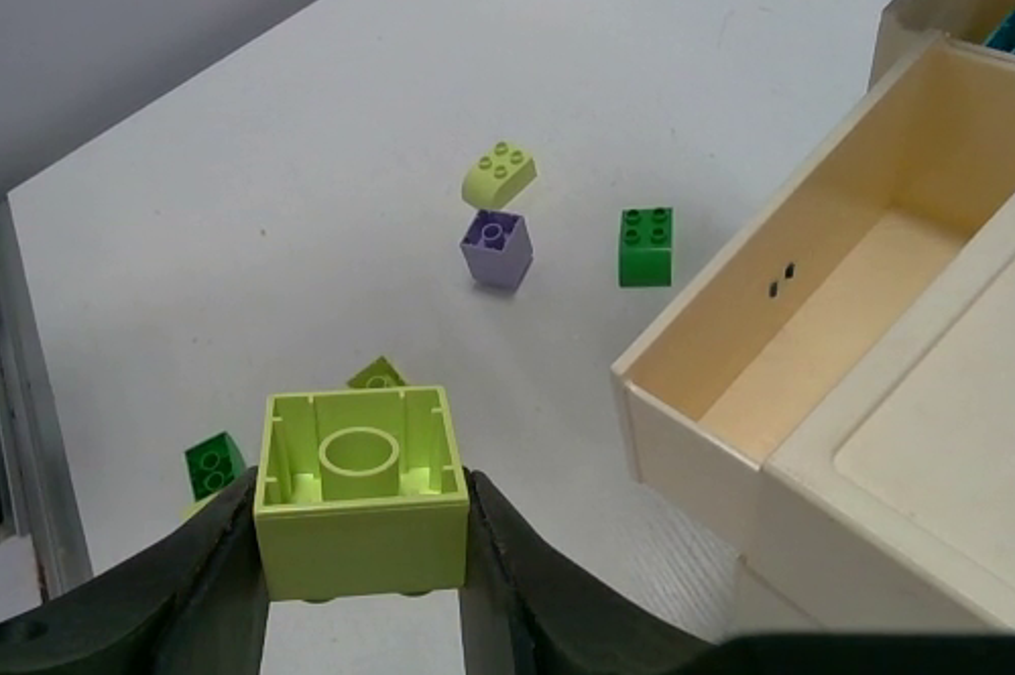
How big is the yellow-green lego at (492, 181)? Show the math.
Physical span ≈ 5.4 cm
Endpoints: (470, 203), (526, 150)
Apparent span = √((526 - 470)² + (203 - 150)²) = 77 px
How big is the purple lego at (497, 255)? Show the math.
Physical span ≈ 4.7 cm
Endpoints: (497, 212), (497, 285)
Apparent span = 285 - 212 = 73 px
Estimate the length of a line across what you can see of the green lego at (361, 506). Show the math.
Physical span ≈ 3.7 cm
Endpoints: (354, 390), (367, 595)
Apparent span = √((367 - 354)² + (595 - 390)²) = 205 px
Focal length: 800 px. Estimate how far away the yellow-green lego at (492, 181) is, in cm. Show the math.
Depth = focal length · physical span / apparent span = 800 · 5.4 / 77 = 56.1 cm
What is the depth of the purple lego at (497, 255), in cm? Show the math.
Depth = focal length · physical span / apparent span = 800 · 4.7 / 73 = 51.5 cm
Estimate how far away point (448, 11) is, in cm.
70.4
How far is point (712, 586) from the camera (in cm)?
40.6
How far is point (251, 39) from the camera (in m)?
0.816
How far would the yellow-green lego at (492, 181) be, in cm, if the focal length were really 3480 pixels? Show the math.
Depth = focal length · physical span / apparent span = 3480 · 5.4 / 77 = 244.1 cm
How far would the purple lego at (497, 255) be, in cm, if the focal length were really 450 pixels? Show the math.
Depth = focal length · physical span / apparent span = 450 · 4.7 / 73 = 29.0 cm
